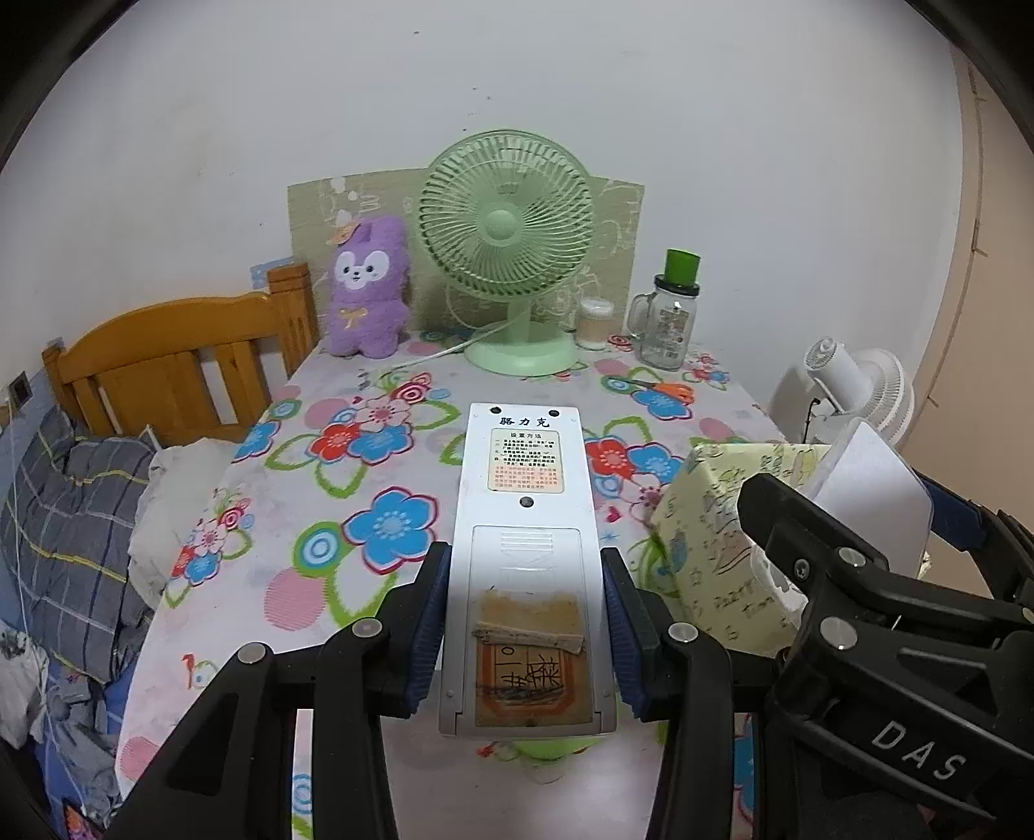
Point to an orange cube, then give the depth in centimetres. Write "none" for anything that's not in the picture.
none

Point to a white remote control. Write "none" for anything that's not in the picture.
(525, 517)

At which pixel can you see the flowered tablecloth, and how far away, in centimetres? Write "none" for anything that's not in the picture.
(388, 453), 40.1 cm

